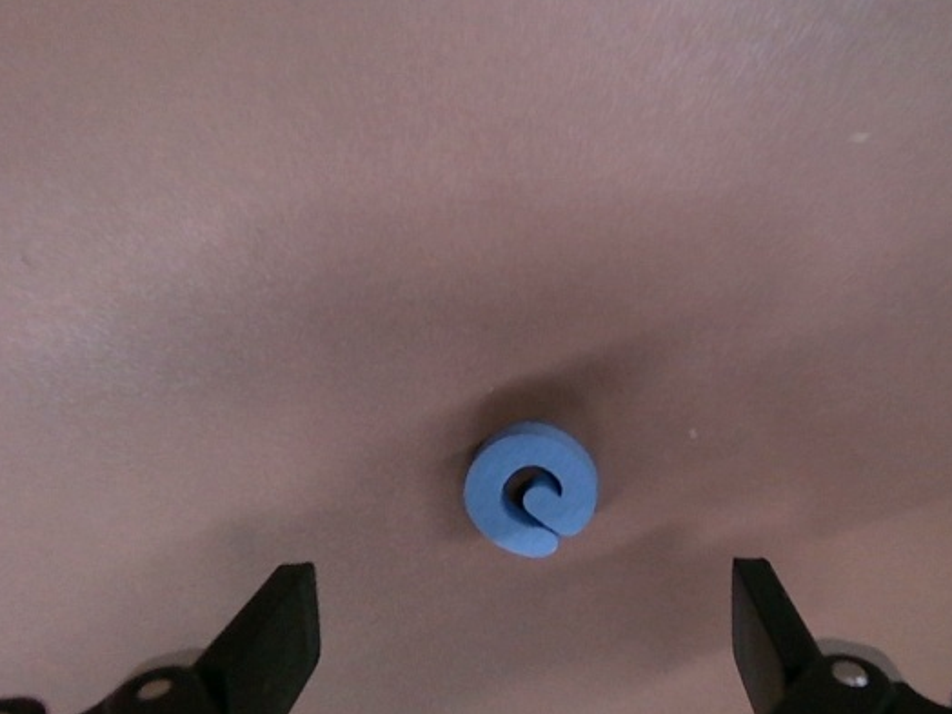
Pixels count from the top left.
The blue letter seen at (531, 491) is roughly 3 centimeters across.
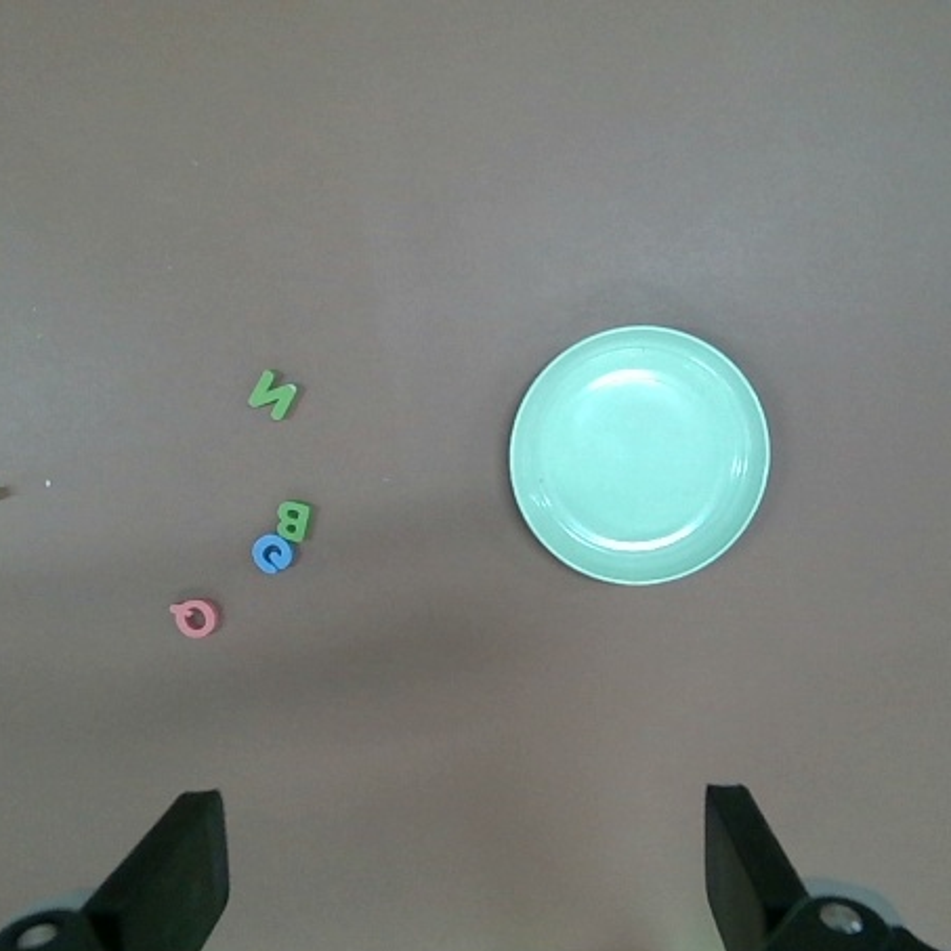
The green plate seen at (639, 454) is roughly 20 centimeters across.
